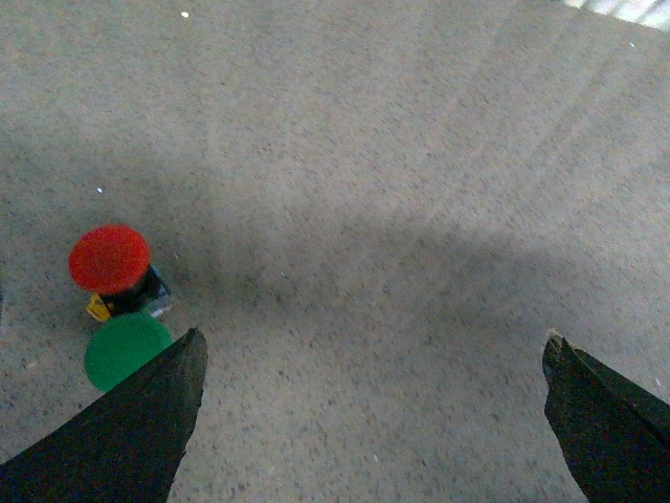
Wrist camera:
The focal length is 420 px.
Query: Tell me how far it is between the point at (x=504, y=473) and the point at (x=645, y=102). Give it in centimetres. No need to be exact. Digits only.
Result: 43
Query: Tell me how far it is between the green button cap near (x=123, y=347) and the red mushroom-head button near (x=110, y=260). Give it in centimetres. No need to be exact. Digits only.
Result: 4
Query: Tell me how far it is between the grey speckled table near (x=399, y=168) and the point at (x=96, y=260). Give it in centimetres. No need to be exact. Digits only.
Result: 23
